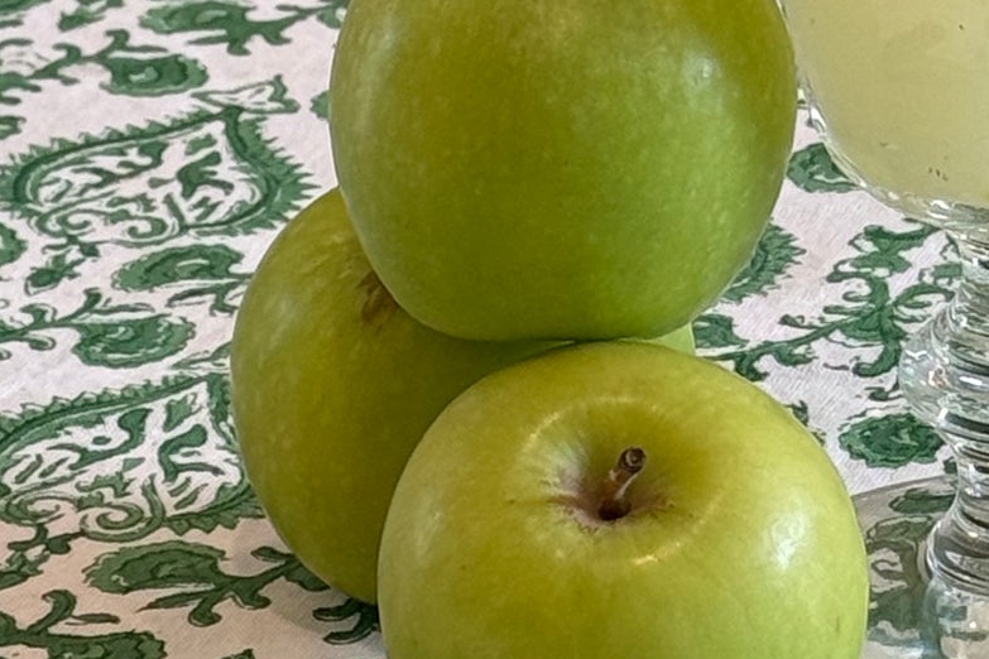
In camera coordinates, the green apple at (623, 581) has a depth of 52 cm.
